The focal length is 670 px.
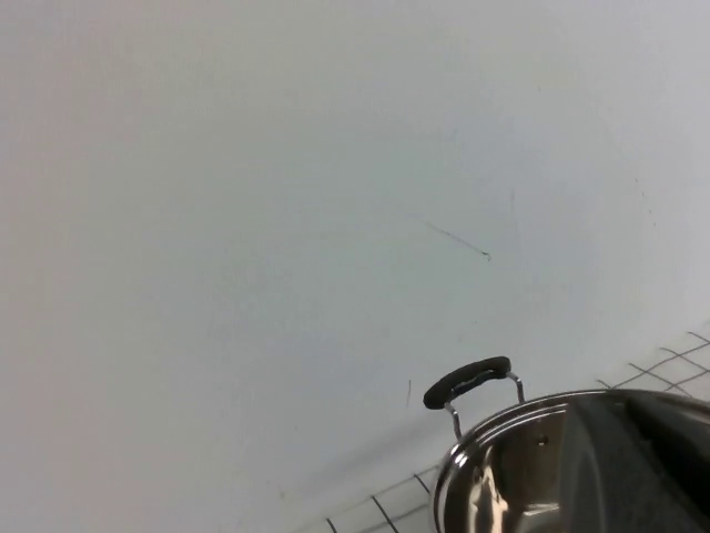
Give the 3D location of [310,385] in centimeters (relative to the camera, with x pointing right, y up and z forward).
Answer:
(-3.7, -10.0, 60.6)

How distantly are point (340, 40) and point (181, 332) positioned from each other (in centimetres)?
26.2

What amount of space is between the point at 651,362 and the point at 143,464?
1.879ft

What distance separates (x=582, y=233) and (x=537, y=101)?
15.8cm

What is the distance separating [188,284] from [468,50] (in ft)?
1.005

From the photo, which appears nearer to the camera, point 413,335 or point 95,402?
point 95,402

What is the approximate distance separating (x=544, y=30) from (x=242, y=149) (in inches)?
11.56

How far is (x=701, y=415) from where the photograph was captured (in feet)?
1.562

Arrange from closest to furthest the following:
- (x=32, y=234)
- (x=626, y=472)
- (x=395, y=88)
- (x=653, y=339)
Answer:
(x=626, y=472) → (x=32, y=234) → (x=395, y=88) → (x=653, y=339)

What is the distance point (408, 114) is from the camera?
1.864 feet

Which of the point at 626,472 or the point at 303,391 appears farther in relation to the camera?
the point at 303,391

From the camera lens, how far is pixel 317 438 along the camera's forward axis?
622mm

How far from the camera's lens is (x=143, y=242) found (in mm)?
504

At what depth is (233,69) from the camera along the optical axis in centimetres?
49.1

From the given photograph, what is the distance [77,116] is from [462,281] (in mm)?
370

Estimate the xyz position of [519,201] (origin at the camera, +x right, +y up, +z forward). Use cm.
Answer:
(16.4, 7.2, 65.1)

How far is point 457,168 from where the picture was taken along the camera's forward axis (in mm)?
607

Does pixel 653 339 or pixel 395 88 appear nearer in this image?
pixel 395 88

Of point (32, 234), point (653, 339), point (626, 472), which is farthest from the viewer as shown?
point (653, 339)

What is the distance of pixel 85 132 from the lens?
0.462 metres

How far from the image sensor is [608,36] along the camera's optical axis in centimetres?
63.0

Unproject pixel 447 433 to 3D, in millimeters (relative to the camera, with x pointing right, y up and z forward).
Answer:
(100, -164, 698)

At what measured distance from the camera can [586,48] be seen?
24.58 inches
